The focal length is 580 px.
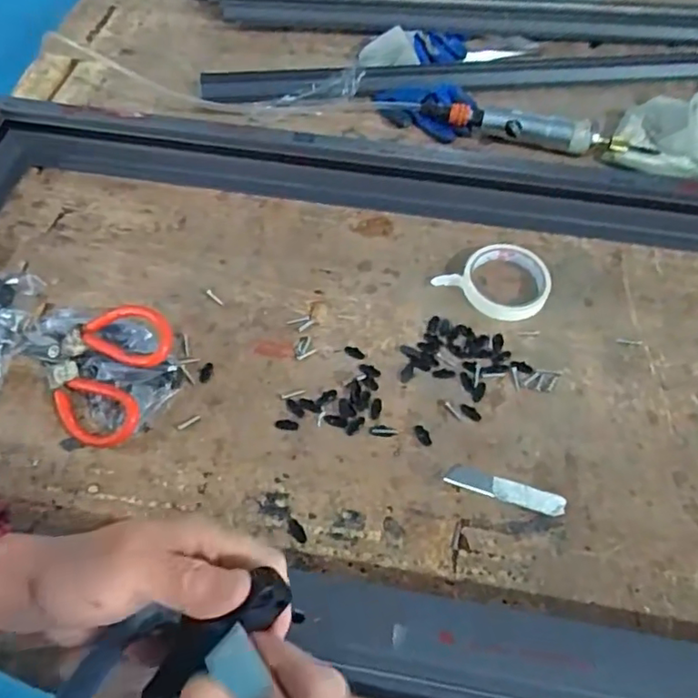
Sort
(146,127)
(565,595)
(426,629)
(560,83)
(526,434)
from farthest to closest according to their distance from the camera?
(560,83), (146,127), (526,434), (565,595), (426,629)

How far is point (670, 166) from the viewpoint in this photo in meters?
0.700

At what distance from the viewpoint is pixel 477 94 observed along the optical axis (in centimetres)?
81.3

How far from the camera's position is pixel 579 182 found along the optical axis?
0.670 m

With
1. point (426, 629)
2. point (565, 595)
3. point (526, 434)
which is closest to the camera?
point (426, 629)

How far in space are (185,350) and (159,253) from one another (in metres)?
0.133

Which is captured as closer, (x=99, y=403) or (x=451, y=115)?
(x=99, y=403)

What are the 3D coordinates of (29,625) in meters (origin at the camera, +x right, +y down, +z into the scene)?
(-0.166, 0.144, 0.302)

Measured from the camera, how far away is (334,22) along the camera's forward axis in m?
0.885

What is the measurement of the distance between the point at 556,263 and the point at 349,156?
265mm

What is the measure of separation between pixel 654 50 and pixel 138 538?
0.976 meters

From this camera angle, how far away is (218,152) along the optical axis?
692mm

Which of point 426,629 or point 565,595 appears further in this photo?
point 565,595

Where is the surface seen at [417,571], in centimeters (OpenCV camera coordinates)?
(5.7, 18.5, 48.5)

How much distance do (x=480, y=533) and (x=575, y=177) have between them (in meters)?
0.420

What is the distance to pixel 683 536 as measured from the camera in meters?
0.501

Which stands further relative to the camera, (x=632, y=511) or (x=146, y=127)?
(x=146, y=127)

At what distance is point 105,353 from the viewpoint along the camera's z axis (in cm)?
55.5

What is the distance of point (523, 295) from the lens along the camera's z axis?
2.113 feet

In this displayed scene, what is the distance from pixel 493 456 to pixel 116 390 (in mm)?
358

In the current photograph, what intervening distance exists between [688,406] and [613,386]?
0.230 feet

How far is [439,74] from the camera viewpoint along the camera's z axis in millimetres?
817

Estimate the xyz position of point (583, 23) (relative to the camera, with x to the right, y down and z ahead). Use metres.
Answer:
(0.351, -0.487, 0.871)
